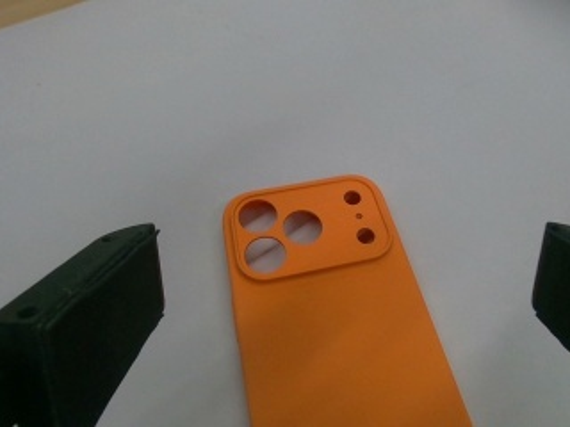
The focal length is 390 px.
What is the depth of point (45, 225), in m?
0.18
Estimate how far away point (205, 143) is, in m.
0.21
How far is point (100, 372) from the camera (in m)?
0.06
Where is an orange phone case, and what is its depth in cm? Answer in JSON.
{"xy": [344, 360], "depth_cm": 14.5}
